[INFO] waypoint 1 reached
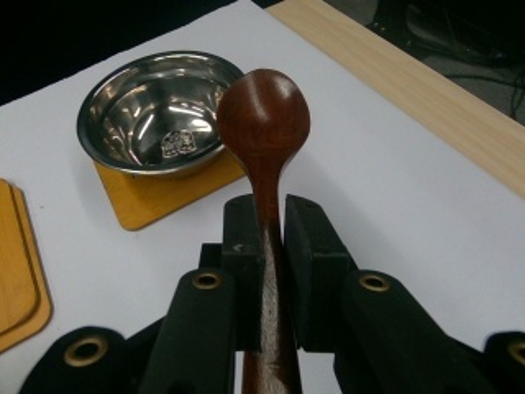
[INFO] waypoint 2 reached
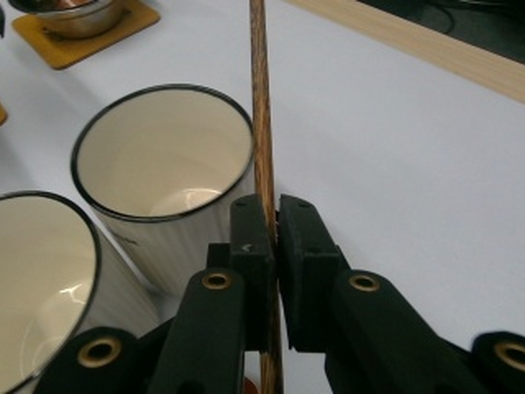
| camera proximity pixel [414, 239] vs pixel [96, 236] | Pixel [96, 236] |
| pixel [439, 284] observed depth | 226 mm |
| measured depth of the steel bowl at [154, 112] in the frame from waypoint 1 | 313 mm |
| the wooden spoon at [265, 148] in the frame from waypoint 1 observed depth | 126 mm |
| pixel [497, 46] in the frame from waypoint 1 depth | 1408 mm |
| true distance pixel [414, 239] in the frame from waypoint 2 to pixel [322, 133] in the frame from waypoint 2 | 110 mm |
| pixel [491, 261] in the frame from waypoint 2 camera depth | 234 mm |
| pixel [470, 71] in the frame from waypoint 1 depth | 1427 mm |
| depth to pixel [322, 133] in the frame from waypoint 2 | 301 mm |
